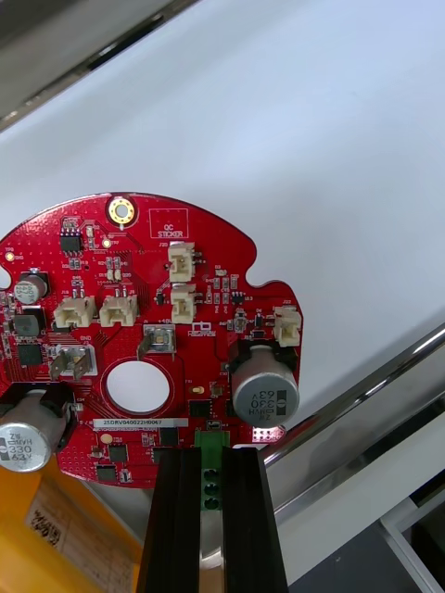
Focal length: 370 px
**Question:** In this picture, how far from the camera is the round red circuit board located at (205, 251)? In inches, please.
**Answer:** Approximately 3.6 in.

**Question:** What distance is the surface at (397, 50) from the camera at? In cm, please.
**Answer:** Approximately 17.8 cm.

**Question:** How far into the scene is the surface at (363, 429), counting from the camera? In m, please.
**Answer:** Approximately 0.197 m.

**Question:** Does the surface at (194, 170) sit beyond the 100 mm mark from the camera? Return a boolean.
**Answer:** True

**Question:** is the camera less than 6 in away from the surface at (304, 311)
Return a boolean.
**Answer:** False

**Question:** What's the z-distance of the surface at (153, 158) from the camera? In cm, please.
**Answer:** Approximately 17.0 cm.

